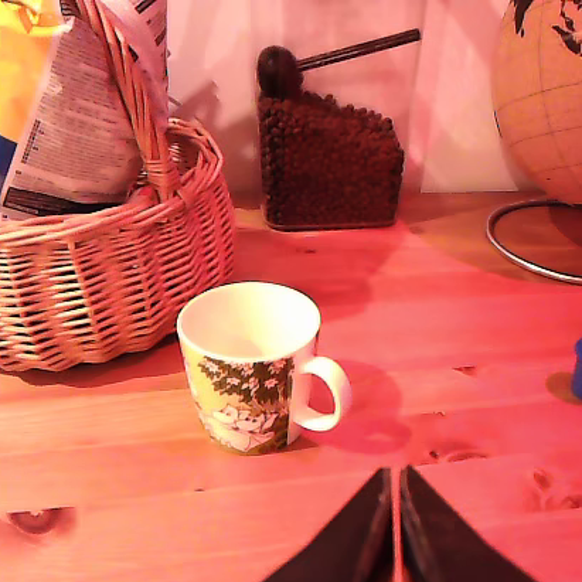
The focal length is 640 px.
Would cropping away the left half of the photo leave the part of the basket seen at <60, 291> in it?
No.

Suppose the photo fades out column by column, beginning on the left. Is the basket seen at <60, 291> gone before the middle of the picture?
Yes.

